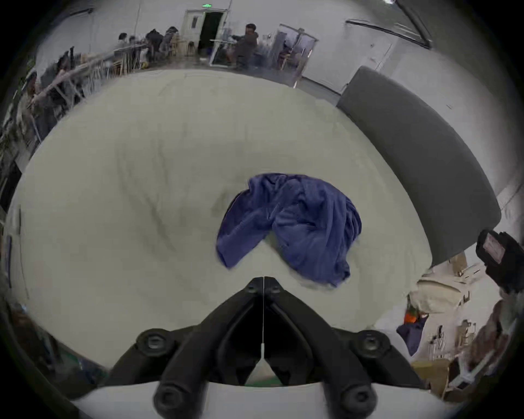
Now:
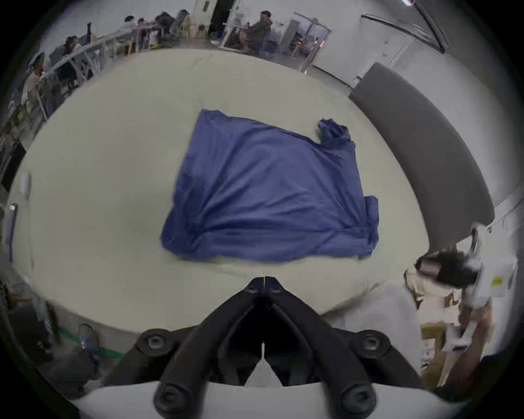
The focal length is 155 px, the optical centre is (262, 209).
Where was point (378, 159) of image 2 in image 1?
[370, 173]
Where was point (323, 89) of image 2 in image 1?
[307, 100]
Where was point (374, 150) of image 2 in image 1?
[366, 163]
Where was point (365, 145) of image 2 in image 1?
[355, 159]
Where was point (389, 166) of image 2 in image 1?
[384, 178]
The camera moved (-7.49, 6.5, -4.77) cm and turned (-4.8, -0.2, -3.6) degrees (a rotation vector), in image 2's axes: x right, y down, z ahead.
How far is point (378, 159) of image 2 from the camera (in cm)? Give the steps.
Match in image 1: (370, 173)
Lens distortion: too large to triangulate
Depth by eye ≈ 56.9 cm
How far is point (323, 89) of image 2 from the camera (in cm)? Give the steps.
Match in image 1: (307, 100)
Lens distortion: too large to triangulate
Depth by eye ≈ 76.7 cm
